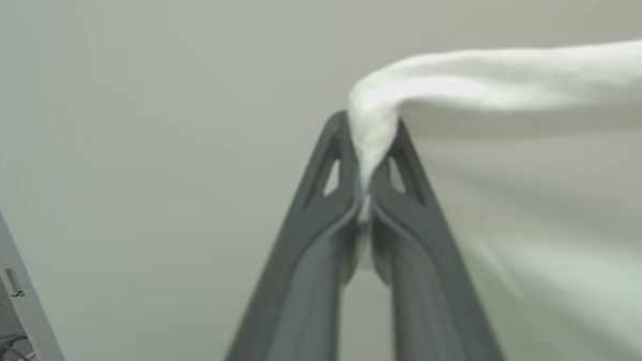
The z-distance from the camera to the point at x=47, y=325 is 54 centimetres.
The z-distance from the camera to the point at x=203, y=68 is 39 centimetres.
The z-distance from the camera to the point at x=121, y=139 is 43 centimetres.
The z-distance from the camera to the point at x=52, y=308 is 53 centimetres.
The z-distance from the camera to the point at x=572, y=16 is 36 centimetres.
